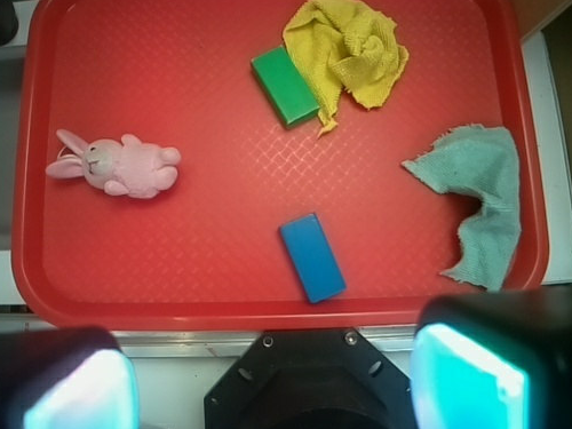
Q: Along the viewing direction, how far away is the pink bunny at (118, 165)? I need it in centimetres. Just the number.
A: 26.0
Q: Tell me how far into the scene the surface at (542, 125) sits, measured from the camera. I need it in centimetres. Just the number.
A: 30.6
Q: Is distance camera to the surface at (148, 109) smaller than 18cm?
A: no
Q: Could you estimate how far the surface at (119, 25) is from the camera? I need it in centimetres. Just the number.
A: 30.2
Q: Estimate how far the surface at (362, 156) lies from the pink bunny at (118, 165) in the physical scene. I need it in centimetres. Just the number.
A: 18.2
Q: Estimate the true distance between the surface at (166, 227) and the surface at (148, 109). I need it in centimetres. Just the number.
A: 9.7
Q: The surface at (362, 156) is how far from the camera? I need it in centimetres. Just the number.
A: 29.7
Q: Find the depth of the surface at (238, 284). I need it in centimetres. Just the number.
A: 28.8
